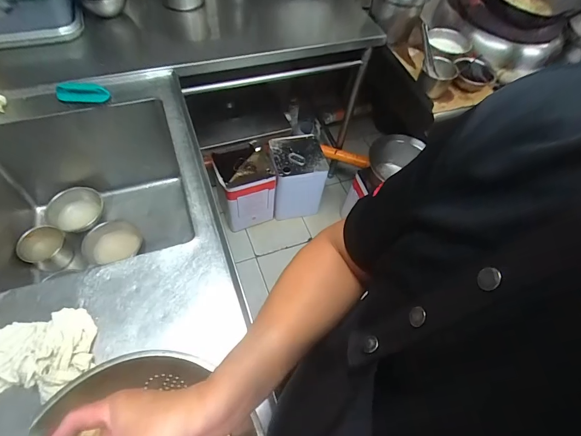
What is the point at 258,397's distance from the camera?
0.346 m

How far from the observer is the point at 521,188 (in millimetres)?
218

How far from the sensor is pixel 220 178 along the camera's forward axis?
155.2 centimetres

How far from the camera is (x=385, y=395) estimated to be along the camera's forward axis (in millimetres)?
257

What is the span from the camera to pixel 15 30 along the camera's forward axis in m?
1.080

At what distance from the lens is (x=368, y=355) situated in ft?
0.918

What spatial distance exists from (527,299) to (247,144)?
4.942 feet

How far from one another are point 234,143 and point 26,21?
0.813m

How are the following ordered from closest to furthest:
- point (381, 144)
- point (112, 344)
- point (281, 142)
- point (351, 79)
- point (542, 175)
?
point (542, 175), point (112, 344), point (381, 144), point (281, 142), point (351, 79)

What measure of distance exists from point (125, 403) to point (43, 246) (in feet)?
3.023

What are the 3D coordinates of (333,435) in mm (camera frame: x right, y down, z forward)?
(34, 171, 273)

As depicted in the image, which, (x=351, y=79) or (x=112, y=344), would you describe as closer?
(x=112, y=344)

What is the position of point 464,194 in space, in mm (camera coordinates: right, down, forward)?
(124, -17, 248)

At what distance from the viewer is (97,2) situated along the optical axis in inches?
46.60

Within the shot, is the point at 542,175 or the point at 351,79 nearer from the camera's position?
the point at 542,175

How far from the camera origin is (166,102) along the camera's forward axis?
1050 mm

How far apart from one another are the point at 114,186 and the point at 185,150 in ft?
1.628

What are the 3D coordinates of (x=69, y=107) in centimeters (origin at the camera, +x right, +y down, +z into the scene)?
(-62.6, -31.3, 98.2)

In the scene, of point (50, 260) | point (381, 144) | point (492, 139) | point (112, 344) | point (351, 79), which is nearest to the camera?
point (492, 139)

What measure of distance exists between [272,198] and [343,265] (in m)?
1.234

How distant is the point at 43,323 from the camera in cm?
63.8

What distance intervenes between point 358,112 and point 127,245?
1.339m

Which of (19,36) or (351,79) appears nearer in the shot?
(19,36)
